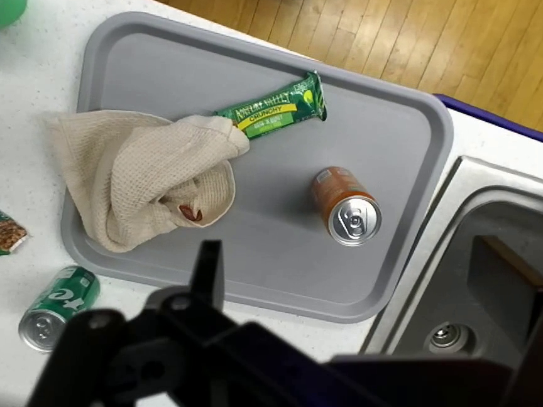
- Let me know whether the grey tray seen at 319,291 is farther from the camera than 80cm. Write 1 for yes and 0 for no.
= 0
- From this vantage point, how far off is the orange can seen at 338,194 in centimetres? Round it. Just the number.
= 46
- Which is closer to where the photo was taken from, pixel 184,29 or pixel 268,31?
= pixel 184,29
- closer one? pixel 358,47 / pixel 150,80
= pixel 150,80
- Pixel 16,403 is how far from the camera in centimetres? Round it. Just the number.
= 63
